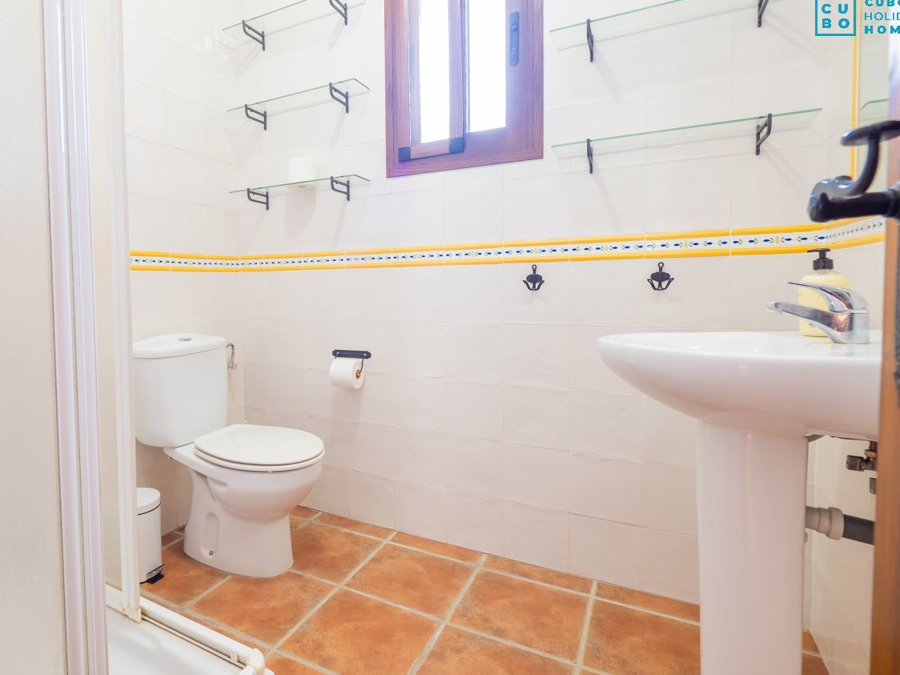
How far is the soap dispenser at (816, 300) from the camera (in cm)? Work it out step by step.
Edges: (829, 249), (801, 334)
Real size ~ 18.9 cm
Size in pixels = sqrt((829 - 801)**2 + (334 - 249)**2) = 89 px
Focal length ~ 490 px
Distance from the camera = focal length * real size / size in pixels = 490 * 18.9 / 89 = 104.1 cm
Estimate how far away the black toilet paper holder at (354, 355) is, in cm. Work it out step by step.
Edges: (332, 353), (371, 355)
Real size ~ 15.6 cm
Size in pixels = sqrt((371 - 332)**2 + (355 - 353)**2) = 39 px
Distance from the camera = focal length * real size / size in pixels = 490 * 15.6 / 39 = 196.0 cm
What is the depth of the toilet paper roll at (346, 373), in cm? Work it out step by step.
Edges: (328, 373), (364, 373)
Real size ~ 13.9 cm
Size in pixels = 364 - 328 = 36 px
Distance from the camera = focal length * real size / size in pixels = 490 * 13.9 / 36 = 189.2 cm
